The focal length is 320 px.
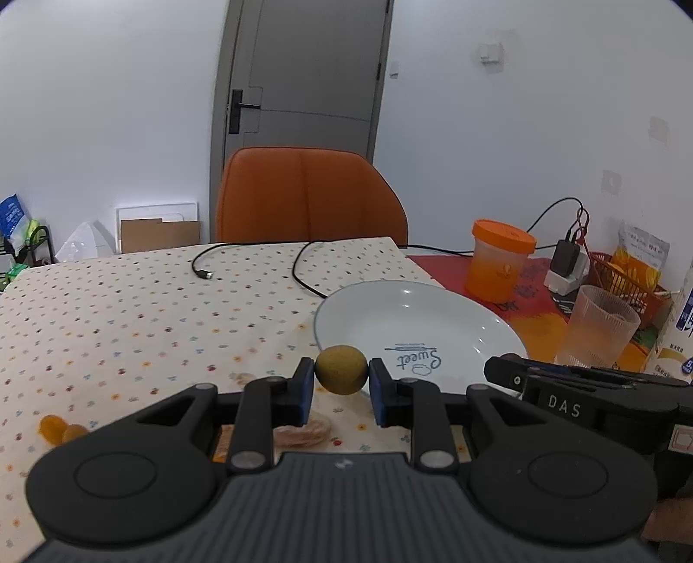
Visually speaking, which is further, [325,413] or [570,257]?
[570,257]

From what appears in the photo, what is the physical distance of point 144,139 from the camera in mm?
1280

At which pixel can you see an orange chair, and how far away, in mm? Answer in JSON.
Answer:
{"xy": [308, 195], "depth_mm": 723}

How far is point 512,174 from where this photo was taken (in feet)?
2.95

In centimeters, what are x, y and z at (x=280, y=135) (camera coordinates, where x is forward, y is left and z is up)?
(153.7, 33.3, 80.3)

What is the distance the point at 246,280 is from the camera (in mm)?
415

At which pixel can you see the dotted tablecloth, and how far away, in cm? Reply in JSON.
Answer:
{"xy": [130, 312], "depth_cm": 31.5}

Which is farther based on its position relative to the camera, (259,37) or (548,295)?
(259,37)

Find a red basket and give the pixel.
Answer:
(624, 277)

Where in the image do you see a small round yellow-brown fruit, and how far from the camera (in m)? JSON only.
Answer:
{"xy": [341, 369], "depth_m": 0.138}

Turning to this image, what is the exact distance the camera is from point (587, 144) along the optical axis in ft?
2.00

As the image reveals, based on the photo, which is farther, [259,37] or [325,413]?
[259,37]

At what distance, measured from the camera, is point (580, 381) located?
4.72 inches

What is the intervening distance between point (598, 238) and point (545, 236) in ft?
0.62

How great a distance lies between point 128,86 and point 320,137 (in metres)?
1.10

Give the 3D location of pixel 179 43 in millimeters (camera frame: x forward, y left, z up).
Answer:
(1098, 825, 1230)

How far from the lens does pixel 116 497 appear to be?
3.9 centimetres

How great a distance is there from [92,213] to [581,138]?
212.7 centimetres

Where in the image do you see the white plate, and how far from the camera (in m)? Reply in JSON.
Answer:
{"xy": [412, 316], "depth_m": 0.364}

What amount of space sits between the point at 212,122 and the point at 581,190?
1.59 meters

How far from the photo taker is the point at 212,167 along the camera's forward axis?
148.4 centimetres

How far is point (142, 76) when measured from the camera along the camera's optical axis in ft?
3.65
